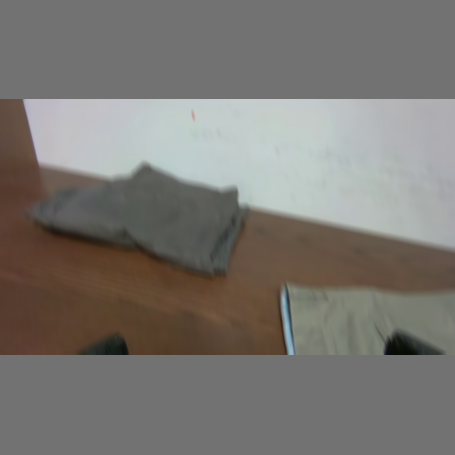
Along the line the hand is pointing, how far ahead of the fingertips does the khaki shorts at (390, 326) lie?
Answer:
~0.208m.
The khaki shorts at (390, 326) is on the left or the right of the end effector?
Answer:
Right.
